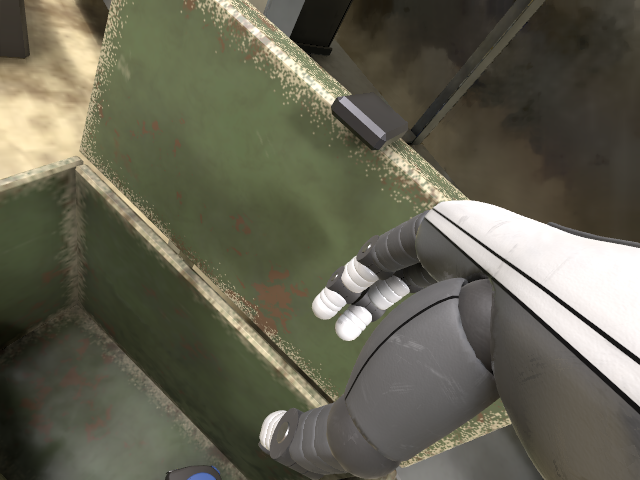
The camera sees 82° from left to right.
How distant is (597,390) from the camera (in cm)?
5.1

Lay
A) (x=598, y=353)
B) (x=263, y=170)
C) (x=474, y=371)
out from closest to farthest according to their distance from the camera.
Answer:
(x=598, y=353), (x=474, y=371), (x=263, y=170)

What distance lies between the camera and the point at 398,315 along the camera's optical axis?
8.9 cm

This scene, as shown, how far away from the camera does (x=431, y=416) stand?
0.268 ft

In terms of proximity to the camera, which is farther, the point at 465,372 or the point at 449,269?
the point at 449,269

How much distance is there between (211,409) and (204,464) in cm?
11.6

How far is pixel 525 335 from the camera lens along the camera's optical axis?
0.063m

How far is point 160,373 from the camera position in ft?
1.660

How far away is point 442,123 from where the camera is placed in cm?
86.6

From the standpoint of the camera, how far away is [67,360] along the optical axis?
1.685 ft

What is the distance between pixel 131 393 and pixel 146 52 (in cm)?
46.3

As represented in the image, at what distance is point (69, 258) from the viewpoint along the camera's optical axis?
45.2 cm

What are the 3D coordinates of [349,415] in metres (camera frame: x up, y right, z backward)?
(-0.046, 0.008, -0.096)

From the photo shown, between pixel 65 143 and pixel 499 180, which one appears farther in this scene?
pixel 499 180

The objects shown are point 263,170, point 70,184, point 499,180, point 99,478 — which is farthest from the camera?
point 499,180

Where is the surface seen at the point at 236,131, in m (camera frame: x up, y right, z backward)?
(0.078, -0.060, -0.264)

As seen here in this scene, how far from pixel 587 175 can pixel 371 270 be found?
28.11 inches

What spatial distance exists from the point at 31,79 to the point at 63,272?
558 mm

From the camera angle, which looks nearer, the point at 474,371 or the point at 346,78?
the point at 474,371

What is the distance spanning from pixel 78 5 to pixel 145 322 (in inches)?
38.87

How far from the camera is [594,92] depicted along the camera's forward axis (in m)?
0.651

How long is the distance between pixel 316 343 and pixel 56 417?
0.402 metres

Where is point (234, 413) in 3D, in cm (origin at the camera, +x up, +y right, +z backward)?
(-20.5, -10.1, -43.3)
